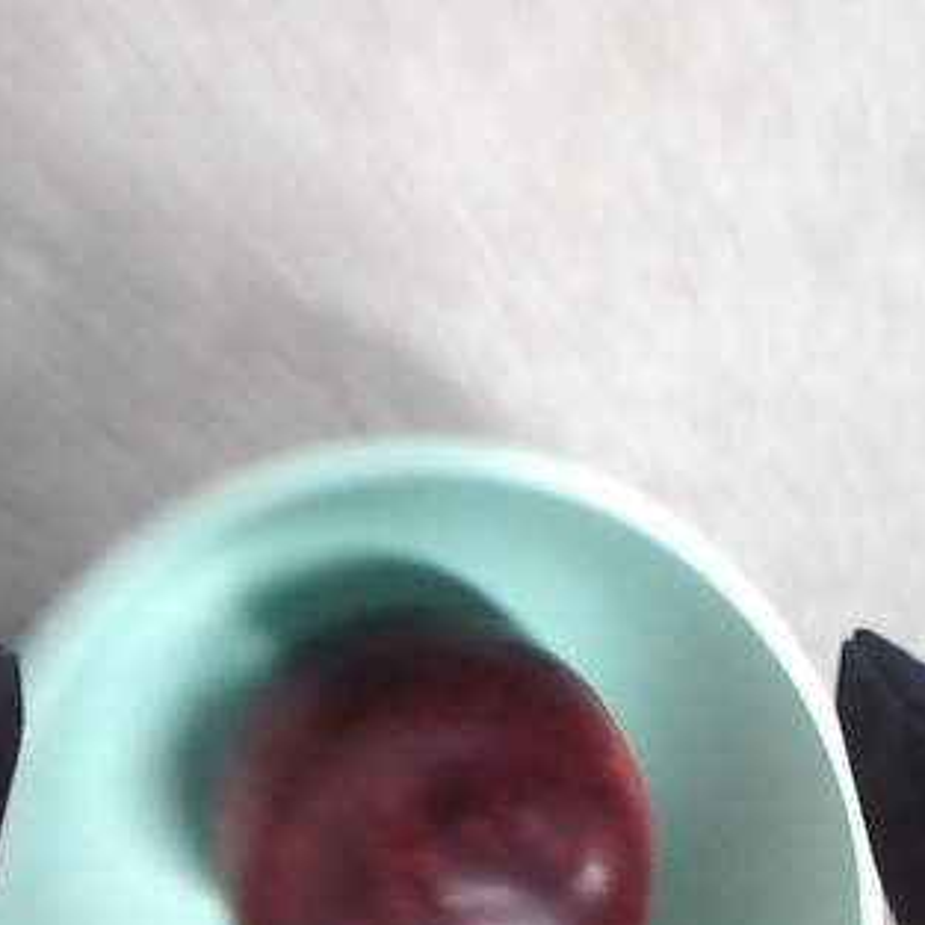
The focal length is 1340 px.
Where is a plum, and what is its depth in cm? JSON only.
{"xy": [429, 840], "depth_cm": 16.8}
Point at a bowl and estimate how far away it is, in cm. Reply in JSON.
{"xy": [740, 678], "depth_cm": 18.8}
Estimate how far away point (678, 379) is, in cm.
23.7
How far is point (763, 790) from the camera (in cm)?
19.0
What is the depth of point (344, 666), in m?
0.191
